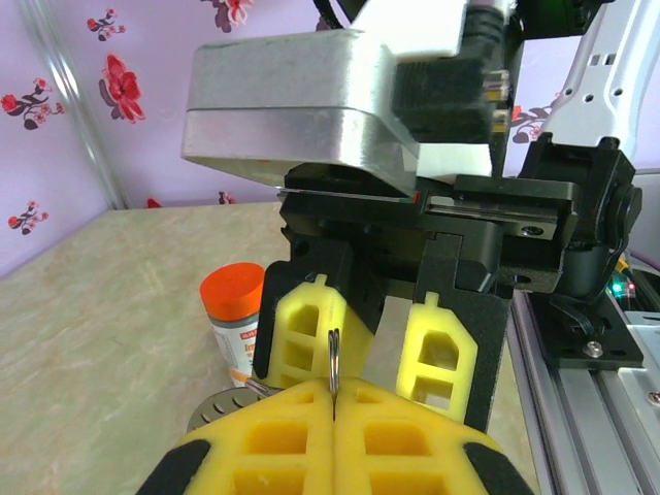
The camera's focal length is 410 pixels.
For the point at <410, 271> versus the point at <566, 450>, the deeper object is the point at <566, 450>.
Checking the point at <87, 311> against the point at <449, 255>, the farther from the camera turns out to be the point at <87, 311>.
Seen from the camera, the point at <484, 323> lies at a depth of 10.7cm.
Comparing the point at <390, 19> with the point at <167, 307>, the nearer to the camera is the point at <390, 19>.
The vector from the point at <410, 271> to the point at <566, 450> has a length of 21.7cm.
